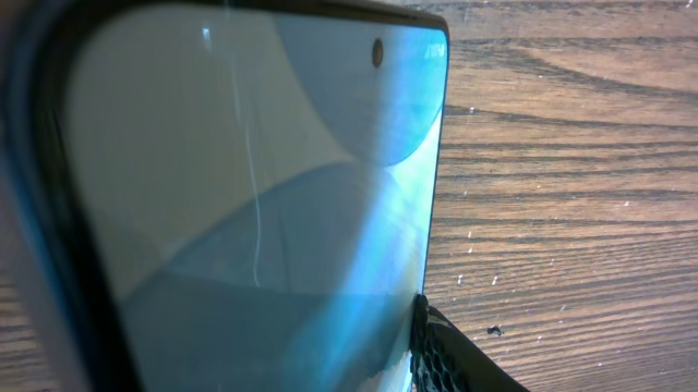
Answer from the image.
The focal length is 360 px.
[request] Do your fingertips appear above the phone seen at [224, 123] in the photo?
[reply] No.
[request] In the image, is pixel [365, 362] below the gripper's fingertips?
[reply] Yes.
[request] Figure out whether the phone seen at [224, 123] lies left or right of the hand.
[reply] Left.
